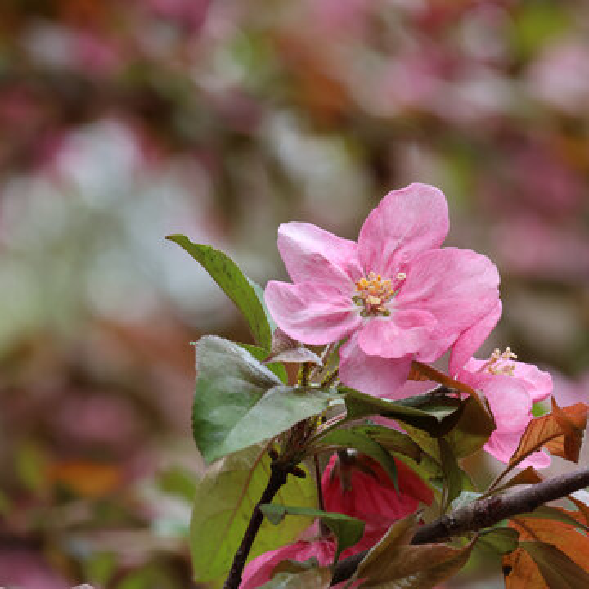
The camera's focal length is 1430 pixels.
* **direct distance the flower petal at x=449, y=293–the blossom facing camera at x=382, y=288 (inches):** 0.5
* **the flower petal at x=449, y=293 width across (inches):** 0.6
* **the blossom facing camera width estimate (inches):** 1.6
